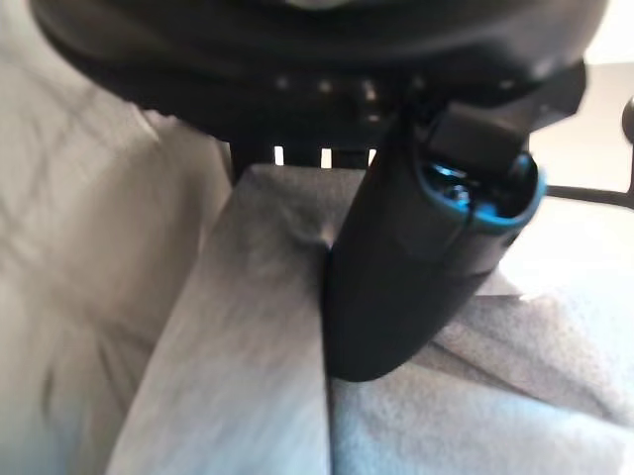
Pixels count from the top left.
(1) Distance, pixel <478, 267> to pixel <401, 325> (cm)?
Solution: 2.5 centimetres
(2) What distance separates pixel <118, 64> from the camera (cm)?
Solution: 7.0 centimetres
(3) Camera-to-pixel <401, 325> range (cm)?
Solution: 8.3 centimetres
(4) Tell me the distance from the camera to pixel <478, 267>. Answer in cm.
Solution: 7.2 centimetres
(5) What is the distance between the camera and pixel <295, 405> (cm)?
Solution: 7.8 centimetres
